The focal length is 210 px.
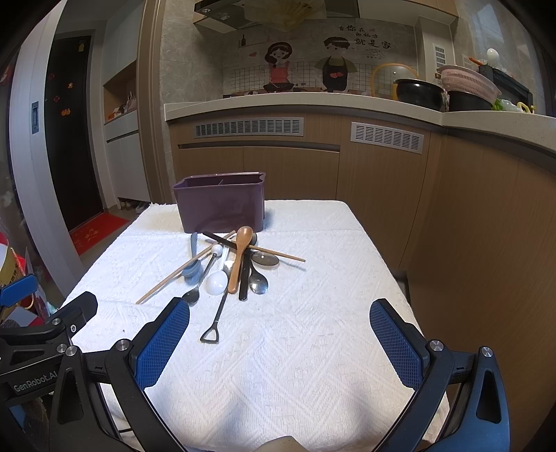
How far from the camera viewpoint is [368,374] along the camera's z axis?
186 millimetres

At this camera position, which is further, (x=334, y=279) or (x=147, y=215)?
(x=147, y=215)

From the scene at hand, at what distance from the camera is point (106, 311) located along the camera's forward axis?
0.243 m

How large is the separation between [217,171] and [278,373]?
1.043m

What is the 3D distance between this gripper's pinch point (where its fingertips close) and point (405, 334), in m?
0.078

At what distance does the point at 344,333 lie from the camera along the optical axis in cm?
23.8

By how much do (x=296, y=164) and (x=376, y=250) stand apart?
0.618 meters

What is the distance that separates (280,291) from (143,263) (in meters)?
0.268

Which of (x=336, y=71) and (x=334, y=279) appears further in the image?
(x=336, y=71)

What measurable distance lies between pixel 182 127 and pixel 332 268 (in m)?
1.122

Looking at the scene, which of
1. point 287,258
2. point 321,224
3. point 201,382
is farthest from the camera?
point 321,224

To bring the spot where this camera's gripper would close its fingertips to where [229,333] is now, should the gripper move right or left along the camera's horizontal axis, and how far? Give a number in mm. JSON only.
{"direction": "left", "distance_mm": 62}

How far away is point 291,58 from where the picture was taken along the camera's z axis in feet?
3.551

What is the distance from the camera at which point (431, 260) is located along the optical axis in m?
0.685

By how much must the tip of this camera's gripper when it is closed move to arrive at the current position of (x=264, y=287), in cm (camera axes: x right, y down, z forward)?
(-2.2, 3.9, 18.2)

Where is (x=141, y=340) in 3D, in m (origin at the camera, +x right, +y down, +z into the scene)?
(-0.056, 0.042, 0.066)

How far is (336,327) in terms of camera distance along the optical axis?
0.247 m

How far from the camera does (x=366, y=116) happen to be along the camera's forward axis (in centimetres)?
68.2

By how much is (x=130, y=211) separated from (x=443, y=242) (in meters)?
2.529

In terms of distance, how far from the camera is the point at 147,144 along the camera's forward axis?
987mm

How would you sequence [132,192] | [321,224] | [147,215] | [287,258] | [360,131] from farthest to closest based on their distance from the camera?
[132,192] → [360,131] → [147,215] → [321,224] → [287,258]

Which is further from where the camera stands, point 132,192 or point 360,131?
point 132,192

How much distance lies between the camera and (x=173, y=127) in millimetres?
1017

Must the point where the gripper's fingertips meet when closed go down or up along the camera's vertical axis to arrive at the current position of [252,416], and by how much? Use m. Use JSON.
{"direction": "down", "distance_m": 0.138}

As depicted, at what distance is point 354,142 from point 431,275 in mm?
601

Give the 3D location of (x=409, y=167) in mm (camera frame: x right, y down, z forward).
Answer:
(521, -272, 708)

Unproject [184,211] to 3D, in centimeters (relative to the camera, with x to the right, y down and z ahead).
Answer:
(-19.9, -5.2, 41.7)
